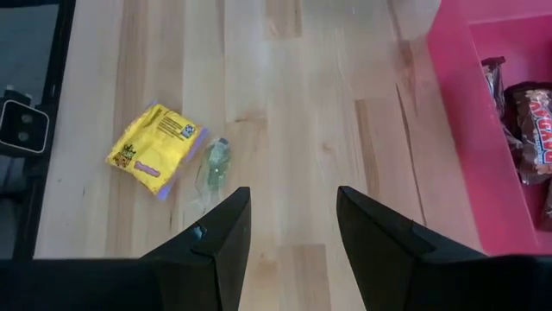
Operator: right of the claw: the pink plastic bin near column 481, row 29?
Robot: Yes
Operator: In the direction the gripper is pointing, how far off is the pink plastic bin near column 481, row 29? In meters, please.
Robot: 0.222 meters
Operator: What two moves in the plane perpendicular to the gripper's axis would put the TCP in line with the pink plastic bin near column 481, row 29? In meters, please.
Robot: Right: 0.206 meters, then up: 0.076 meters
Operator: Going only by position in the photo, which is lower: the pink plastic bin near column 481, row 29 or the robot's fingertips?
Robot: The robot's fingertips
